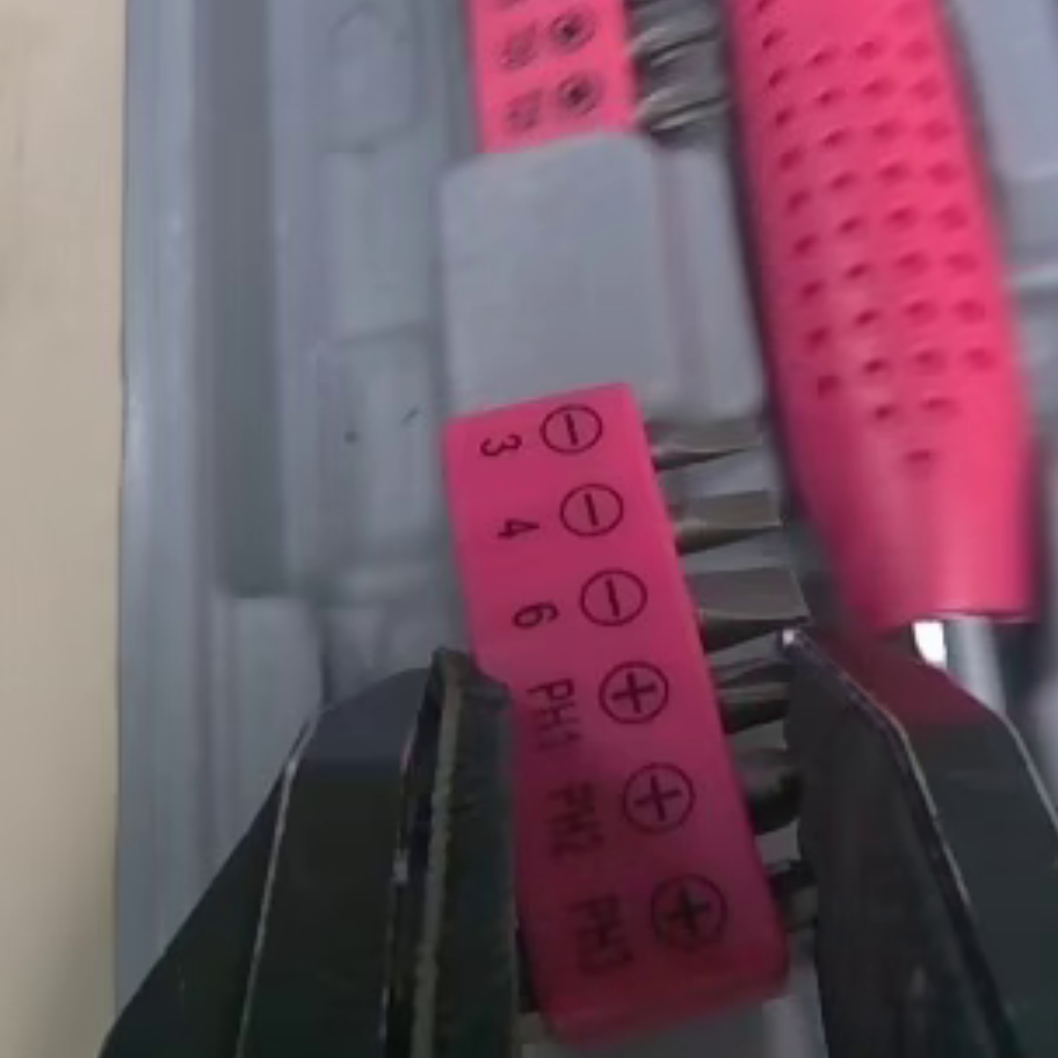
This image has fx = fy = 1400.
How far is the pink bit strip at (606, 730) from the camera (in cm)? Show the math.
Actual size ≈ 5.0 cm
Endpoints: (536, 402), (669, 1021)
Apparent size = √((669 - 536)² + (1021 - 402)²) = 633 px
Depth = focal length · actual size / apparent size = 1400 · 5.0 / 633 = 11.1 cm
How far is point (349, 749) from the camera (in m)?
0.079
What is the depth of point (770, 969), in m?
0.094
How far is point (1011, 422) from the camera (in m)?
0.113
